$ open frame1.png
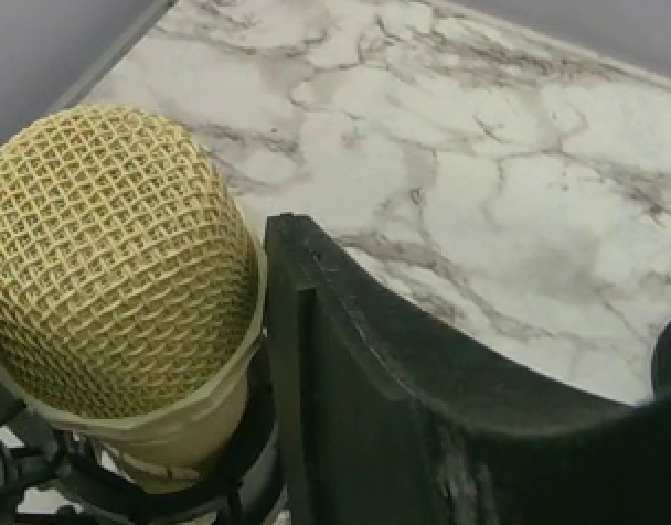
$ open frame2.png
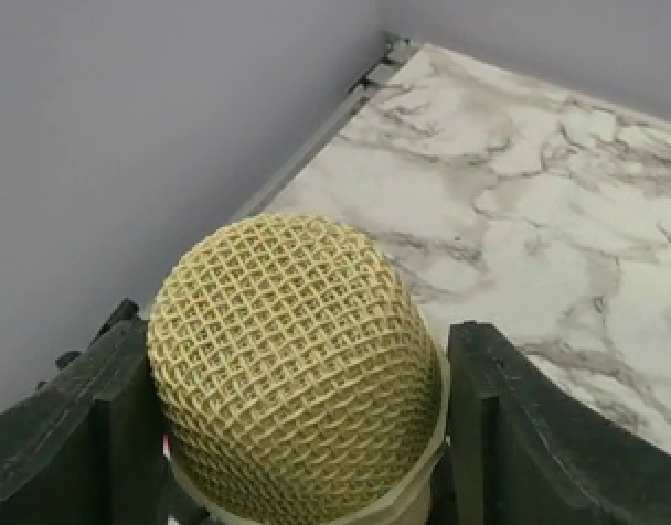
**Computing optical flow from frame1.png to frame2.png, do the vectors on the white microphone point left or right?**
right

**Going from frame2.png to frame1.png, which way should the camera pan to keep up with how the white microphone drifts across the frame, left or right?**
left

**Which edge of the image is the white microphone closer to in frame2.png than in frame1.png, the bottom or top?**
bottom

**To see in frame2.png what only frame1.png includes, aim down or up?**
down

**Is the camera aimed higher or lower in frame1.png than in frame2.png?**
lower

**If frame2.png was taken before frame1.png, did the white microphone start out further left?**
no

